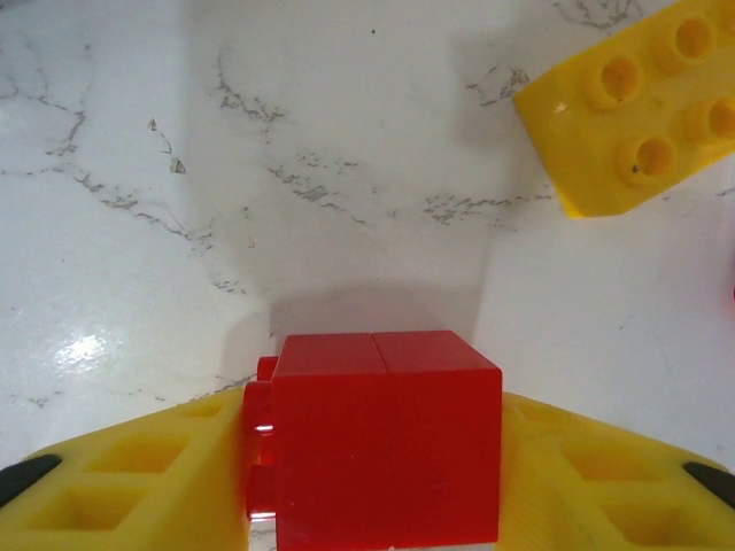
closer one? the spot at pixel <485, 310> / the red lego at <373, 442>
red lego at <373, 442>
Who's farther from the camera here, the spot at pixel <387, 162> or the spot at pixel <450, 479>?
spot at pixel <387, 162>
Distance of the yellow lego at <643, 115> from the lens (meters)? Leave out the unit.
0.086
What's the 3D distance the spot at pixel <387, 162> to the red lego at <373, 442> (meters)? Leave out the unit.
0.059
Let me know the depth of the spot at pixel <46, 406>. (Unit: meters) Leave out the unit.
0.098
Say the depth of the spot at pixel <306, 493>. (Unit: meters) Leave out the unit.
0.075
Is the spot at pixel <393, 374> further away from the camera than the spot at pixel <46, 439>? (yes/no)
no
